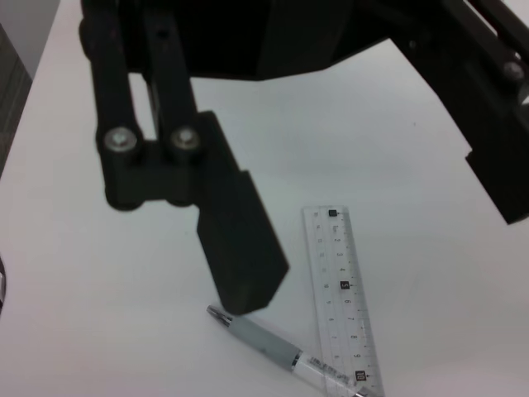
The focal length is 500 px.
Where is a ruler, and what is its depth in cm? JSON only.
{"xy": [345, 337], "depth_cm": 26.4}
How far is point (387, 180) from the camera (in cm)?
32.1
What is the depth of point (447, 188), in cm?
31.7
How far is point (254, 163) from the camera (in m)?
0.33
